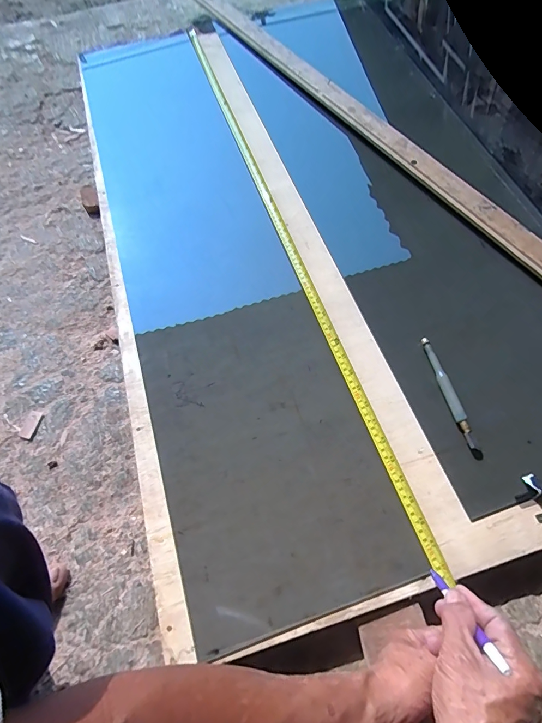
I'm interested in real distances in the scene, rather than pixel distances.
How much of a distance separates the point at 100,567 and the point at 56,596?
0.053m

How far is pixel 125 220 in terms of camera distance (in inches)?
27.21

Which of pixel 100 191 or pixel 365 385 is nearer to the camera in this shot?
pixel 365 385

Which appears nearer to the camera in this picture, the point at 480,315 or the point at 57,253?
the point at 480,315

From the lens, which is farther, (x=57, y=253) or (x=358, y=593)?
(x=57, y=253)

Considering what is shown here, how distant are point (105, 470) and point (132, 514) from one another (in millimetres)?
76

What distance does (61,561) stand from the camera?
1.601ft

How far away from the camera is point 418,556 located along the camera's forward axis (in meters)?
0.438

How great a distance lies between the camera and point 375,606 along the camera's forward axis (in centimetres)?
41.8

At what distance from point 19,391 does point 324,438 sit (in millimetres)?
460

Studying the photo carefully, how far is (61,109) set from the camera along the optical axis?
926mm

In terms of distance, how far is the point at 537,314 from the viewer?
0.577m

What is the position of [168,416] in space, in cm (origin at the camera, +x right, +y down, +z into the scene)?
(-13.8, 7.4, 52.4)

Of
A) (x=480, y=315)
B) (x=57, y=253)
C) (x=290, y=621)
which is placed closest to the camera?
(x=290, y=621)

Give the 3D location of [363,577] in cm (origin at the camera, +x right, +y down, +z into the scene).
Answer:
(10.3, 24.1, 43.4)

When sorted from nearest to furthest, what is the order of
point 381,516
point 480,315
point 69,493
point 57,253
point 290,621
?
point 290,621, point 381,516, point 69,493, point 480,315, point 57,253

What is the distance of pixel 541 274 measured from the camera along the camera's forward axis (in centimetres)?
59.5

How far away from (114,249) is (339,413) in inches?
18.28

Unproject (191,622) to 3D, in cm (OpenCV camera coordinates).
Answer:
(-8.6, 28.1, 41.8)

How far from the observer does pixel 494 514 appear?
458mm

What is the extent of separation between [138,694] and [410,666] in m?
0.244

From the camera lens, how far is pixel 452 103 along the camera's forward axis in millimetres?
803

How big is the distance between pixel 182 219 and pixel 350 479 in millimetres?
546
